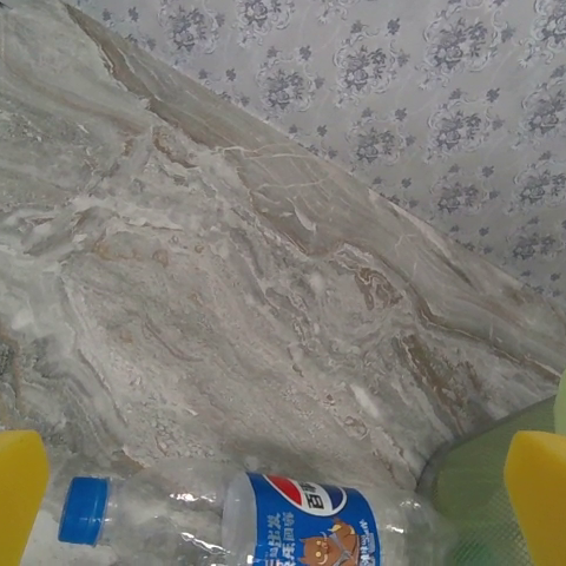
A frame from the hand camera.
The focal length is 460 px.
What three-part shift, in the hand's frame, reaches the bottle near (181,513)?
Reaching the bottle near (181,513) means the fingers travel 0.056m left, 0.174m down and 0.122m forward.

What three-part shift, in the hand's frame, reaches the blue label near (311,524)?
Reaching the blue label near (311,524) means the fingers travel 0.021m right, 0.154m down and 0.101m forward.

